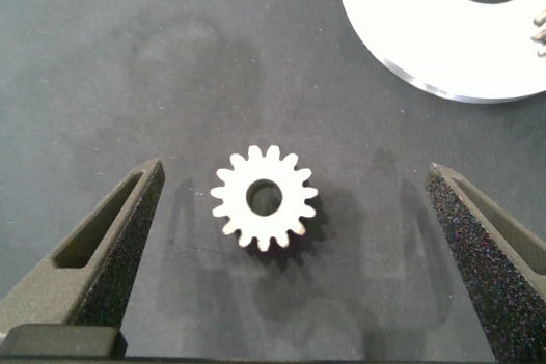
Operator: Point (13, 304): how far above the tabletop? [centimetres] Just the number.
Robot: 9.1
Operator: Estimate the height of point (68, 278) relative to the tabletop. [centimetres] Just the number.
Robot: 8.5
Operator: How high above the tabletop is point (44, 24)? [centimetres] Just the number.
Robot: 0.0
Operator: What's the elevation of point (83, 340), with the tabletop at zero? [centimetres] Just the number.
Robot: 9.7
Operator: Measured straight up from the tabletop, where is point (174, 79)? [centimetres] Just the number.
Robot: 0.0
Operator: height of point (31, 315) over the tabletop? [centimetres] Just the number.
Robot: 9.2
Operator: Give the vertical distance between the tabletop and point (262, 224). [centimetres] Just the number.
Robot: 2.5
